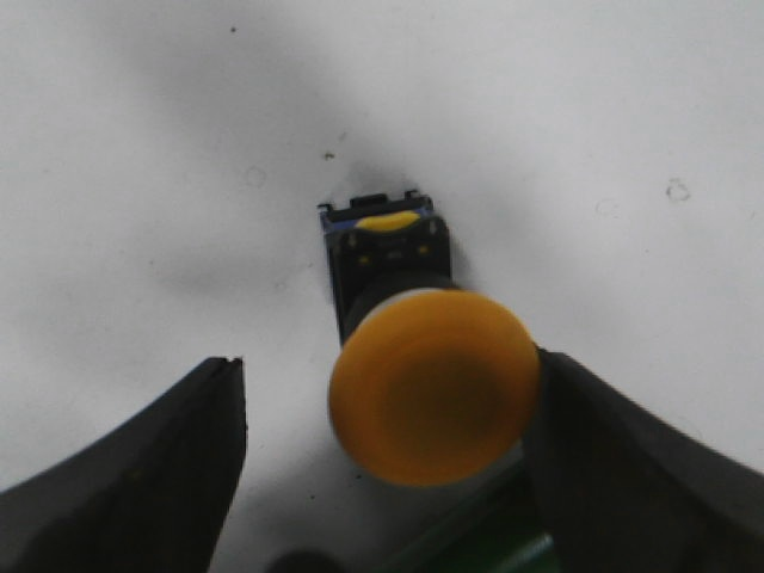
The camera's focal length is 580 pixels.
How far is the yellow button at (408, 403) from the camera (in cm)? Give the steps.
Actual span ≈ 3.8 cm
Edge pixels: (344, 445), (525, 330)
Span in the image = √((525 - 344)² + (445 - 330)²) = 214 px
Distance = focal length · actual span / span in the image = 580 · 3.8 / 214 = 10.3 cm
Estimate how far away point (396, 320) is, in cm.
9.8
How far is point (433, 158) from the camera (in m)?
0.167
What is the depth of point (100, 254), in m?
0.160
